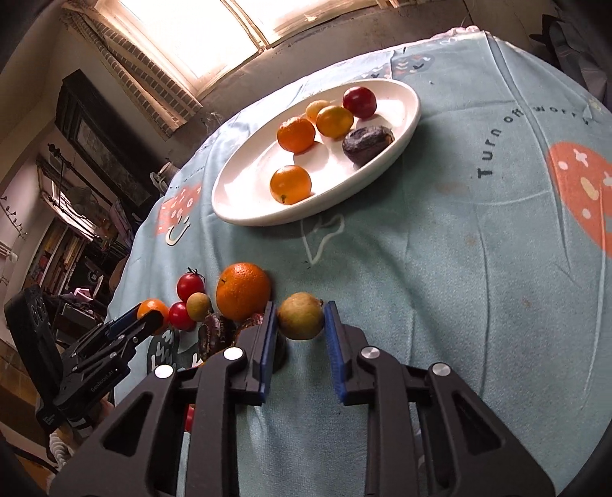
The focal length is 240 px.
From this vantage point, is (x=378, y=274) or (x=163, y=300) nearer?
(x=378, y=274)

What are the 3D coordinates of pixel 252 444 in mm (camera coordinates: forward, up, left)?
(103, -117, 31)

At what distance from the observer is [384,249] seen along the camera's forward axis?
139mm

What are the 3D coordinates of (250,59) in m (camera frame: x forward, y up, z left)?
(0.794, 0.867, 0.239)

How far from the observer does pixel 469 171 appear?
0.421 ft

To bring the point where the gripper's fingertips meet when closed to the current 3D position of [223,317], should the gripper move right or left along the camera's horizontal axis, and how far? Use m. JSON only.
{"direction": "left", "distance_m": 0.061}

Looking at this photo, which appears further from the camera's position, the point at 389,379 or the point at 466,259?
the point at 466,259

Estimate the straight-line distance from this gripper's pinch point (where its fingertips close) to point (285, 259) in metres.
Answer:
0.065

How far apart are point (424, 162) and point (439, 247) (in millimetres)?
79

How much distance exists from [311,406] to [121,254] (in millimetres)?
3473

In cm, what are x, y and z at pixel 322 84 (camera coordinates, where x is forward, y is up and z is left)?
(41.7, 35.7, -4.1)

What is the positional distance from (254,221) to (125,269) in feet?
1.489

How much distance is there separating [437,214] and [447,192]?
0.070ft

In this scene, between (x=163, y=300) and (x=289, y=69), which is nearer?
(x=163, y=300)

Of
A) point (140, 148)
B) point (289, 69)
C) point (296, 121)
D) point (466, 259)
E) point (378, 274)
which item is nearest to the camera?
point (466, 259)

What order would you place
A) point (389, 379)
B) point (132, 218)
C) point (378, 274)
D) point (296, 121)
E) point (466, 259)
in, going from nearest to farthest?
point (389, 379) < point (466, 259) < point (378, 274) < point (296, 121) < point (132, 218)

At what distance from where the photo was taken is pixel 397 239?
0.138m

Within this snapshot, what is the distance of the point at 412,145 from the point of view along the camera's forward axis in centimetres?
17.3

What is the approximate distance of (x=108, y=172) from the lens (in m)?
1.293

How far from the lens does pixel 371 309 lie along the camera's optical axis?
124mm

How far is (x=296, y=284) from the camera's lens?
167mm

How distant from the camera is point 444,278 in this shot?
0.107 m

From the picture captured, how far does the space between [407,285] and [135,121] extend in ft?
5.953

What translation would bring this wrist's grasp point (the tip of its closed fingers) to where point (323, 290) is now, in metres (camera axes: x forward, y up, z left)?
(0.021, 0.010, -0.012)

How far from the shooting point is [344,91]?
0.891 feet

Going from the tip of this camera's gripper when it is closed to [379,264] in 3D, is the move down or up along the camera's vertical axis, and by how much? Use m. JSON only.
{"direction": "up", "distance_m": 0.027}

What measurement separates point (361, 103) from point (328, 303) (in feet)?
0.716
